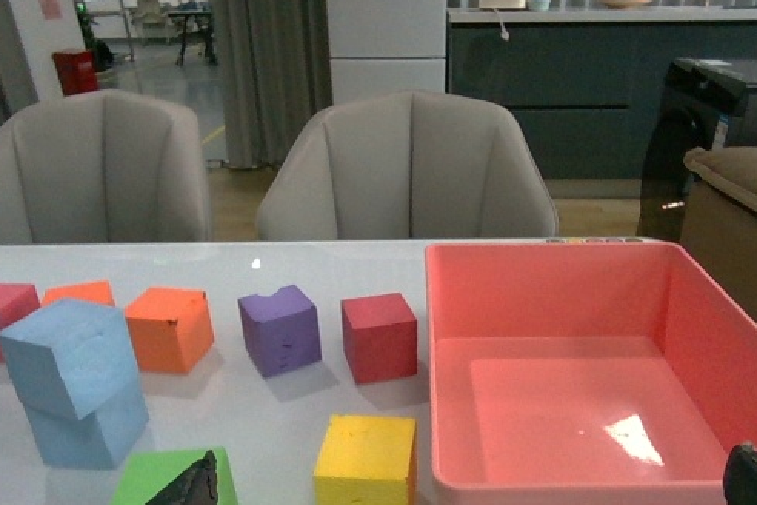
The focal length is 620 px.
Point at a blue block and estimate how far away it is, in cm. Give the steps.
Pixel: (68, 356)
Opposite edges: (51, 305), (93, 411)
Apparent size = √((93 - 51)² + (411 - 305)²) = 114 px
Real size ≈ 8.3 cm
Distance = focal length × real size / apparent size = 620 × 8.3 / 114 = 45.1 cm
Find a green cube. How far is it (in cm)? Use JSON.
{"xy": [146, 471], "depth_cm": 38.1}
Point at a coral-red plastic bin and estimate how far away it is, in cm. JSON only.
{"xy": [599, 374], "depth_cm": 57.7}
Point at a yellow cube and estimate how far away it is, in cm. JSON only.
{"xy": [366, 464], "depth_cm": 38.8}
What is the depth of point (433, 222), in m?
1.07
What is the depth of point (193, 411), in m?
0.54
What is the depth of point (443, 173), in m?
1.04
